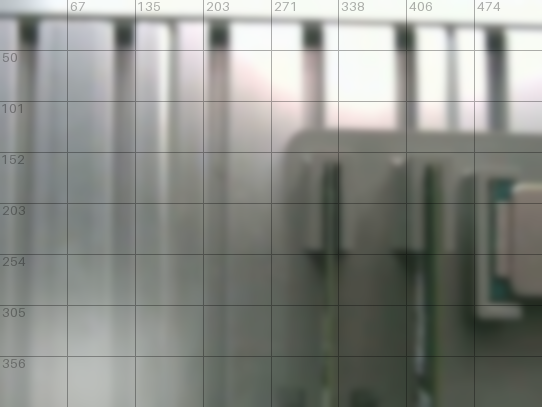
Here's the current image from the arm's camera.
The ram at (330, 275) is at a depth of 15.4 cm.
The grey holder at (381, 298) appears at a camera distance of 17.5 cm.
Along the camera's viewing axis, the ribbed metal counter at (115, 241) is 19.0 cm out.
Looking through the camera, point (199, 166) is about 19.1 cm away.
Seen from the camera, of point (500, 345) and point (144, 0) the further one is point (144, 0).
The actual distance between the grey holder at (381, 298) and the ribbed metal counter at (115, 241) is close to 11.2 cm.
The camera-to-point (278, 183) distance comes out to 18.7 cm.
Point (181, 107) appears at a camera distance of 19.4 cm.
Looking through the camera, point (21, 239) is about 19.1 cm away.
